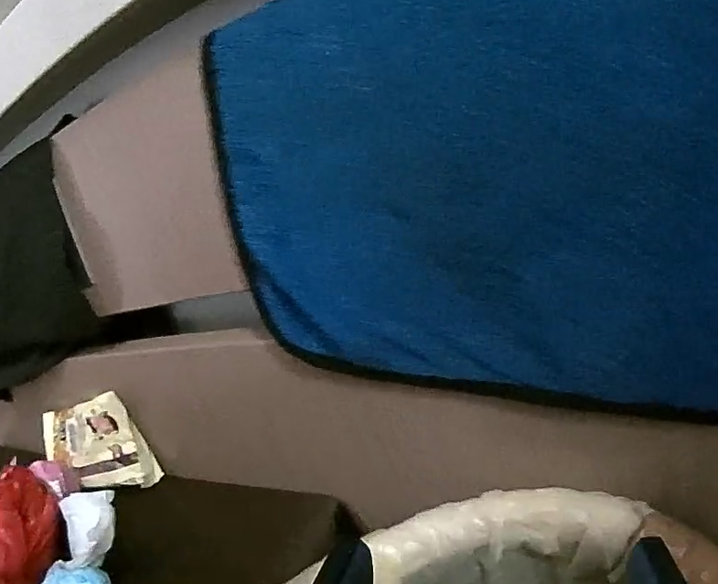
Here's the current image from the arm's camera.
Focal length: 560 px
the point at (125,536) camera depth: 37 centimetres.
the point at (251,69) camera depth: 23 centimetres.
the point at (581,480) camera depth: 25 centimetres.
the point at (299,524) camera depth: 33 centimetres.
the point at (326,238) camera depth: 24 centimetres.
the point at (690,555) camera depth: 19 centimetres.
